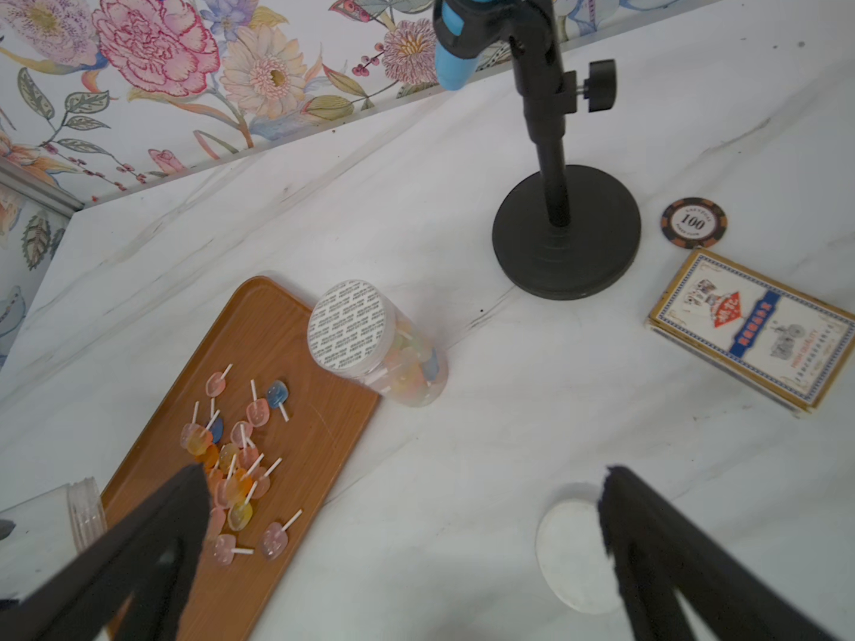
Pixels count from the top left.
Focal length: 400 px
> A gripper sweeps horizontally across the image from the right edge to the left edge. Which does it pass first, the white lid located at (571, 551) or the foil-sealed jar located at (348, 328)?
the white lid
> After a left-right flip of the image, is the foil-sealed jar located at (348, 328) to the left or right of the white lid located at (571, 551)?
right
